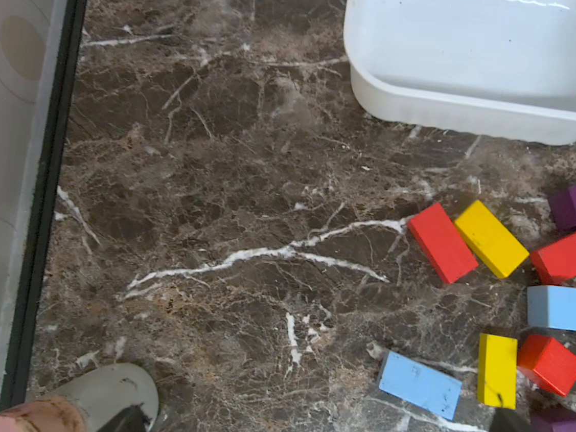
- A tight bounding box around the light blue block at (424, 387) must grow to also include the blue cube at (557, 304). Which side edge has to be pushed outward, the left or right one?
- right
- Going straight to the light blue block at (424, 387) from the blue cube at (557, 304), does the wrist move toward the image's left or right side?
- left
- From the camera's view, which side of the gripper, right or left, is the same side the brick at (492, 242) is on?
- right
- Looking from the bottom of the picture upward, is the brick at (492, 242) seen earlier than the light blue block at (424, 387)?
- no
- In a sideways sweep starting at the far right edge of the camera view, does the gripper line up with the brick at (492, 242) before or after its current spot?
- before
